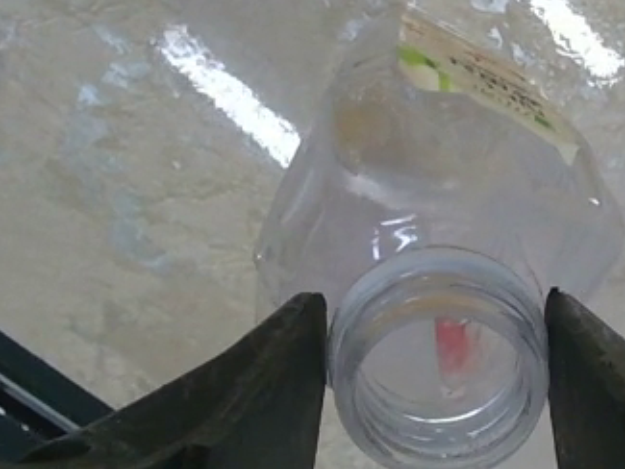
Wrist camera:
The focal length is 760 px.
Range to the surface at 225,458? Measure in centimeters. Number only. 8.1
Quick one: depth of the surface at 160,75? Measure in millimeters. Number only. 342
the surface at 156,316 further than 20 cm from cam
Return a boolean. True
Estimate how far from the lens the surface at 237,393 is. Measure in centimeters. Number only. 9.5
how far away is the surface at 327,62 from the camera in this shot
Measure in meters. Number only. 0.333
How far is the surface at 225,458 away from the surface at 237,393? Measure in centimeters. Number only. 1.5
